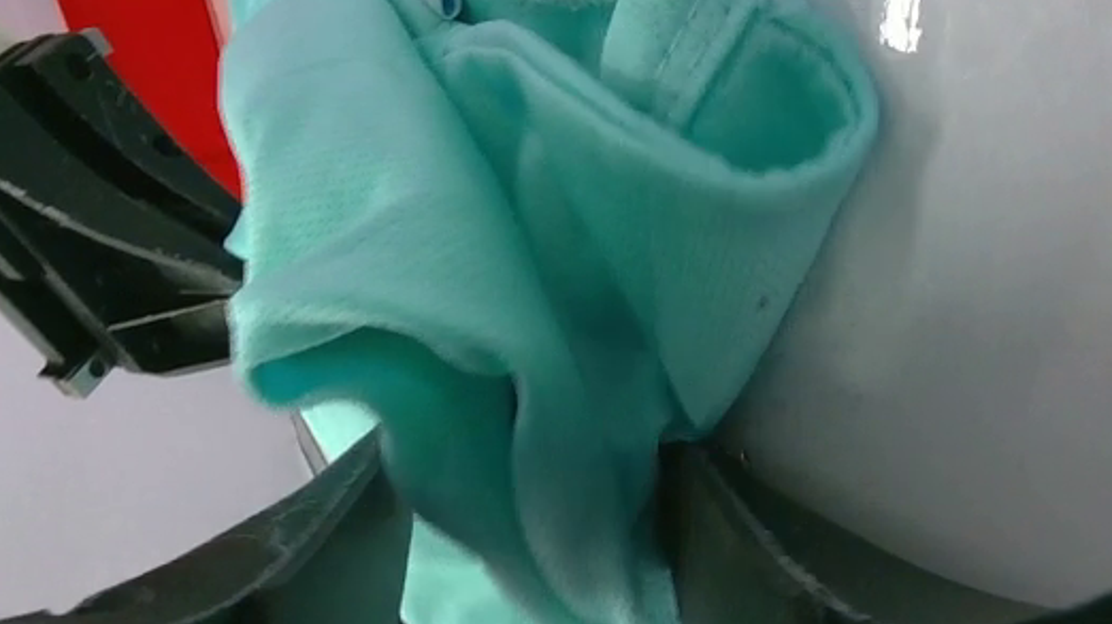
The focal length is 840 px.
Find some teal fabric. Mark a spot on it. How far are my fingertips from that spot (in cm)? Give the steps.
Where the fingertips would meet: at (537, 436), depth ≈ 14.9 cm
Teal fabric: at (540, 211), depth ≈ 12.1 cm
Ahead = object depth - fingertip depth = 12.1 - 14.9 = -2.8 cm
Right of the fingertips ≈ 0.1 cm
Down from the fingertips ≈ -3.6 cm
Distance = √(ahead² + right² + down²) = √((-2.8)² + 0.1² + (-3.6)²) = 4.6 cm
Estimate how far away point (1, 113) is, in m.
0.230
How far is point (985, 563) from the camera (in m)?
0.098
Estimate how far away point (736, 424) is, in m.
0.136
